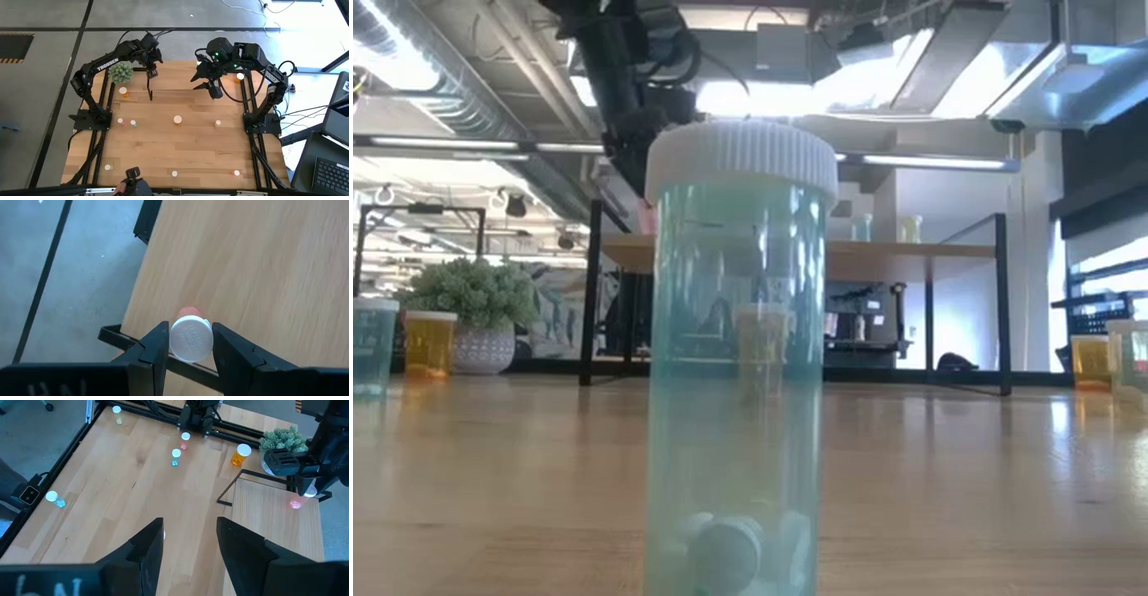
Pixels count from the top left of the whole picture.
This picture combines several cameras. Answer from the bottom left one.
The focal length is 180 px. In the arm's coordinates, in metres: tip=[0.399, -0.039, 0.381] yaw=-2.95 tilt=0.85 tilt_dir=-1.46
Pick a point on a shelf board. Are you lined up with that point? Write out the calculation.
Shelf board: pixel (270, 509)
Going straight down, the gripper lands at: (163, 575)
Offset right in the image ≈ 0.225 m
Offset up in the image ≈ 0.124 m
Image right, in the arm's axes = (cos(yaw), sin(yaw)) = (cos(-2.95), sin(-2.95)) = (-0.982, -0.190)
Image up, in the arm's axes = (-sin(yaw), cos(yaw)) = (0.190, -0.982)
Move = offset right * image right + offset up * image up = 0.225 * (-0.982, -0.190) + 0.124 * (0.190, -0.982) = (-0.197, -0.165) m
New position = tip + move = (0.399, -0.039) + (-0.197, -0.165) = (0.202, -0.204) m
Distance to move = sqrt((-0.197)^2 + (-0.165)^2) = 0.257 m
Lined up (within 0.02 m)? 0.257 >= 0.02, so no
